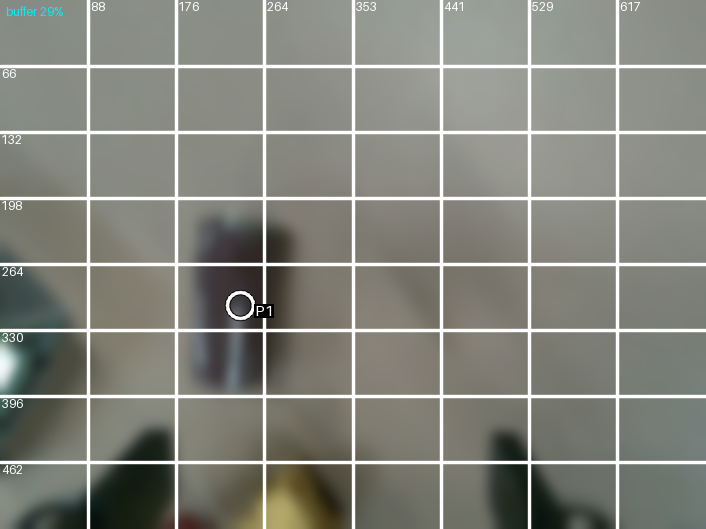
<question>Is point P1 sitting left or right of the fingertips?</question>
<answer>left</answer>
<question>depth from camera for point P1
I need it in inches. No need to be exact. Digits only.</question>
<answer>8</answer>
